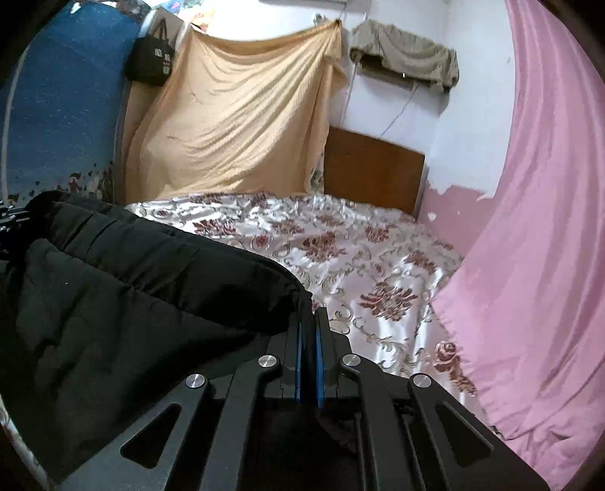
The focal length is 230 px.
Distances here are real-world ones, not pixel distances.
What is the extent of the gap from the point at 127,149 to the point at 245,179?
0.812 meters

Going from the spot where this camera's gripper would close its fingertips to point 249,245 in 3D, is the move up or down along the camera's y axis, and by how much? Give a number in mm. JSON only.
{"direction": "up", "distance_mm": 65}

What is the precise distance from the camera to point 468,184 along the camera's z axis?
0.965 m

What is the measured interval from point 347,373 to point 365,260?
70.1 cm

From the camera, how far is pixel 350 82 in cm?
130.6

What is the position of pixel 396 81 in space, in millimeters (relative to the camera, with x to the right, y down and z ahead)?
(673, -1265, 1234)

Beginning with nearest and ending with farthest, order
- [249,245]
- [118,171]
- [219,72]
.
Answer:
1. [249,245]
2. [118,171]
3. [219,72]

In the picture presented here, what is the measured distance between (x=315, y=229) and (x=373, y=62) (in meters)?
1.302

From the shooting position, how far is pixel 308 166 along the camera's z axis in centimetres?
144.1

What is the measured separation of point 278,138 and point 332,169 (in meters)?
0.461

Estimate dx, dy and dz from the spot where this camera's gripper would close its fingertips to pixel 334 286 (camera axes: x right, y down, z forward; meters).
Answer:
(0.075, 0.041, 0.456)

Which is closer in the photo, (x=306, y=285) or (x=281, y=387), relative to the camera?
(x=281, y=387)

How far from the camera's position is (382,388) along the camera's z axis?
2.43 inches

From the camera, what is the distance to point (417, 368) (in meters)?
0.341

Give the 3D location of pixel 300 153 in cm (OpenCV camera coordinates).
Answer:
(-2.3, -65.5, 139.9)

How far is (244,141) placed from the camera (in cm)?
112.8

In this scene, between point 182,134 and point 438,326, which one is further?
point 182,134

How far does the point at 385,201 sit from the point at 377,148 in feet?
1.255

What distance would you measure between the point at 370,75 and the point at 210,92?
1.107m

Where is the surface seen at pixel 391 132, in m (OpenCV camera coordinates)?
(0.615, -0.873, 1.393)

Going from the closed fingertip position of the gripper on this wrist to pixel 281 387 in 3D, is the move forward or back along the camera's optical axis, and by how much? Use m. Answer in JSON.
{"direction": "back", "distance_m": 0.063}

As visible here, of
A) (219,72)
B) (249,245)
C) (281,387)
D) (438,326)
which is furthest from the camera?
(219,72)

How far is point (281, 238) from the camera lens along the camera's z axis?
0.721 meters

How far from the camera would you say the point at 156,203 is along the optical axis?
0.698m

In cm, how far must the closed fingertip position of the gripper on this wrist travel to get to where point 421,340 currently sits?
39.3

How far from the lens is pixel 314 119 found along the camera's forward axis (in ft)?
4.399

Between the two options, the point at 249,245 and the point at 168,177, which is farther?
the point at 168,177
